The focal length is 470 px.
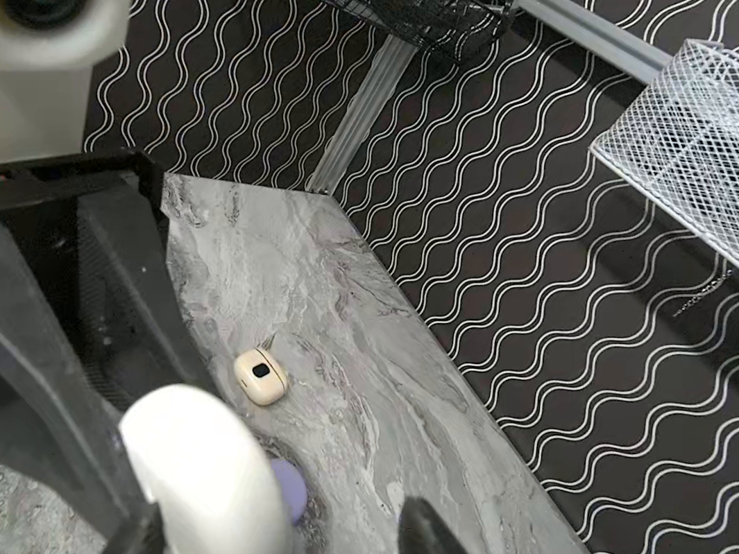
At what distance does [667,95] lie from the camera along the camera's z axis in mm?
446

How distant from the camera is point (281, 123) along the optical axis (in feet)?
2.481

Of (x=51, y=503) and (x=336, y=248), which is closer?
(x=51, y=503)

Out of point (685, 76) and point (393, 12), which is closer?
point (685, 76)

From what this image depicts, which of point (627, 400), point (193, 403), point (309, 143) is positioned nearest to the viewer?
point (193, 403)

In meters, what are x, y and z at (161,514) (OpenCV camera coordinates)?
(-0.041, 0.043, 0.086)

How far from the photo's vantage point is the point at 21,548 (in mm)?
256

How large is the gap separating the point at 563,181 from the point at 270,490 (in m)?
0.629

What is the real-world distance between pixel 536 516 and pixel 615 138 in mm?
383

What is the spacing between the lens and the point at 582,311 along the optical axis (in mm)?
630

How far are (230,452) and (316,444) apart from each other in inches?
14.91

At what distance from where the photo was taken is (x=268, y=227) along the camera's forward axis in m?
0.659

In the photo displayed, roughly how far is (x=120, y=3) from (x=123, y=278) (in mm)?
61

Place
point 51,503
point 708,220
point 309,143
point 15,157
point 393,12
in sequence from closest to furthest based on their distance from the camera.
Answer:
1. point 15,157
2. point 51,503
3. point 708,220
4. point 393,12
5. point 309,143

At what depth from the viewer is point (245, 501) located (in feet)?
0.287

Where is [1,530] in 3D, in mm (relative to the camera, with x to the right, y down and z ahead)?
(-228, 148, 255)

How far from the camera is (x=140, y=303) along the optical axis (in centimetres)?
11.1

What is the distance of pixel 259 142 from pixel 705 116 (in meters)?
0.565

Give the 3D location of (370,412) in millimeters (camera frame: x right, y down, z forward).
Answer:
(-4, 139, 523)

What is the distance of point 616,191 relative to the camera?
1.999 ft

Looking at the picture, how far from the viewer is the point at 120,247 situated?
0.116m

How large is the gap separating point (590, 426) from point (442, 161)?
0.389 m

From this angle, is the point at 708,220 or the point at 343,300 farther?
the point at 343,300
